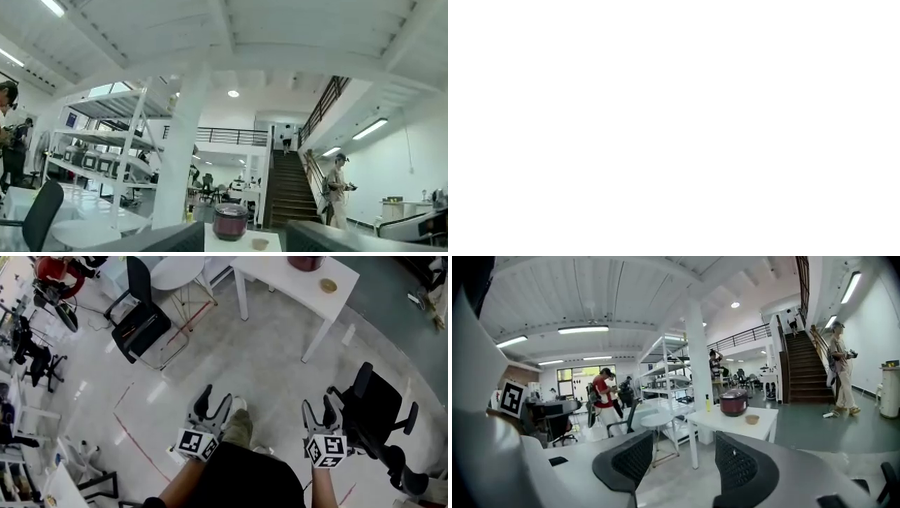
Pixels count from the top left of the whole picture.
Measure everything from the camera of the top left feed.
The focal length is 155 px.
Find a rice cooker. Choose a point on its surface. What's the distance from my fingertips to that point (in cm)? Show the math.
Where the fingertips would meet: at (256, 219), depth ≈ 11.0 cm
Rice cooker: at (230, 222), depth ≈ 94.4 cm
Ahead = object depth − fingertip depth = 94.4 − 11.0 = 83.4 cm
Right of the fingertips ≈ -10.8 cm
Down from the fingertips ≈ 42.6 cm
Distance = √(ahead² + right² + down²) = √(83.4² + (-10.8)² + 42.6²) = 94.3 cm
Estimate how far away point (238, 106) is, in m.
8.145
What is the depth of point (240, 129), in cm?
775.6
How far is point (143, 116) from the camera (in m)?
1.219
